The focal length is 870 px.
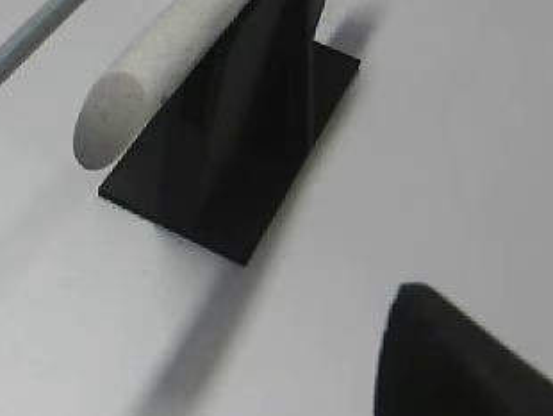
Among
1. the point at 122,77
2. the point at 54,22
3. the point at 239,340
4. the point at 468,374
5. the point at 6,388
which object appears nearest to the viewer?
the point at 468,374

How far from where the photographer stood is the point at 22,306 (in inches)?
14.46

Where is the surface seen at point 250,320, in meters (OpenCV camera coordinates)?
(-0.012, 0.049, 0.387)

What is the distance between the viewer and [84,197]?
0.41m

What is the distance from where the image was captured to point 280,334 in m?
0.39

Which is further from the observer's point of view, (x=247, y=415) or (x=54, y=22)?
(x=54, y=22)

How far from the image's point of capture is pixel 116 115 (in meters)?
0.25

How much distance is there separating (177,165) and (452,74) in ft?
0.68

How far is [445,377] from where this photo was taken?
102 mm

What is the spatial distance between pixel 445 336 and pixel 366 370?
0.935ft

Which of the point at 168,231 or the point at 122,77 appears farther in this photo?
the point at 168,231

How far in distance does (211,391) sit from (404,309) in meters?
0.26

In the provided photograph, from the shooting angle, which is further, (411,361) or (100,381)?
(100,381)

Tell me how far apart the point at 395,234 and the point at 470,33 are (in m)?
0.17

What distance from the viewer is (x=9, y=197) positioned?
15.75 inches

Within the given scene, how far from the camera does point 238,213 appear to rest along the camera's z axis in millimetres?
415

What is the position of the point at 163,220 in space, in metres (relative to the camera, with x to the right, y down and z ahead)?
(-0.052, 0.006, 0.403)

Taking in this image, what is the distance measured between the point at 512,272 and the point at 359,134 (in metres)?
0.10

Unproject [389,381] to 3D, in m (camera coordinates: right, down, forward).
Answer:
(0.015, 0.023, 0.120)

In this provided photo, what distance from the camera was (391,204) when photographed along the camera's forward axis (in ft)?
1.45

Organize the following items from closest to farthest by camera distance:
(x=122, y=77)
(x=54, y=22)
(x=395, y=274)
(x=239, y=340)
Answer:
(x=122, y=77) < (x=239, y=340) < (x=395, y=274) < (x=54, y=22)

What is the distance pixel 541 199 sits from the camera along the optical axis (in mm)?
465

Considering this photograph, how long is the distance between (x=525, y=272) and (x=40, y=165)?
237mm
